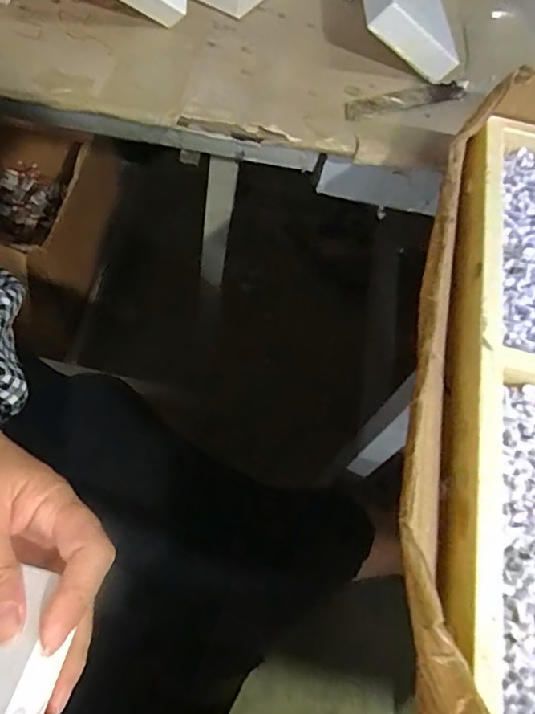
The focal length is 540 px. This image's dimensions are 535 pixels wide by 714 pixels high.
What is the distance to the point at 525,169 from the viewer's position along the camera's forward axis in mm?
321

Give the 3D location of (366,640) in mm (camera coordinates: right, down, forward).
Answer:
(167, 487, 978)

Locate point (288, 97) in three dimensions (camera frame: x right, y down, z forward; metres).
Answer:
(0.014, -0.178, 0.364)

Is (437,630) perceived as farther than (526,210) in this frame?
No

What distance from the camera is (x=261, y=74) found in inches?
14.72

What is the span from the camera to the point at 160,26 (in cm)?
37.5

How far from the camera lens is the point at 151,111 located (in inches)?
13.20

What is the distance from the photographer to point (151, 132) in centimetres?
34.4

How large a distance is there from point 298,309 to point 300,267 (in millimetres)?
106

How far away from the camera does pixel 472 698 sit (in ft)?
0.606

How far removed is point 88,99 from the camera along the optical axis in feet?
1.090

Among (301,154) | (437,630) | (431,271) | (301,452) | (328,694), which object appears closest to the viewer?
(437,630)

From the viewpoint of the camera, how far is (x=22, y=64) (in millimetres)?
339

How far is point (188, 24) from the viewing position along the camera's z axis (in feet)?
1.279

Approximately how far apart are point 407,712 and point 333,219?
3.038ft

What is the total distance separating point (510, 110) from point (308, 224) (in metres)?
0.948

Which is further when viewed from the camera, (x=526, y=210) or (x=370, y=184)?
(x=370, y=184)

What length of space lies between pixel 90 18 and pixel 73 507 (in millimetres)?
352

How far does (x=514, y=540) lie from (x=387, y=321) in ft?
3.615

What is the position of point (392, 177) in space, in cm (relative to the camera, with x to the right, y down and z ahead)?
(8.5, -12.5, 37.7)

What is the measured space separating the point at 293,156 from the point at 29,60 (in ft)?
0.629

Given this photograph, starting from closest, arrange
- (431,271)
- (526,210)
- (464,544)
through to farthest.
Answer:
(464,544), (431,271), (526,210)

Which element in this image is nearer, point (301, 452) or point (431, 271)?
point (431, 271)
